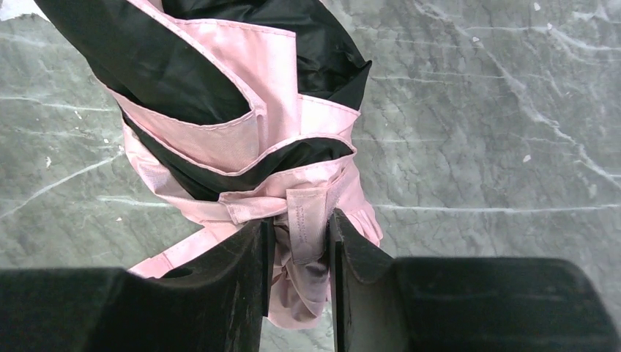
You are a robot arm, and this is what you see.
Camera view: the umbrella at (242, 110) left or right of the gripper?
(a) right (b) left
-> b
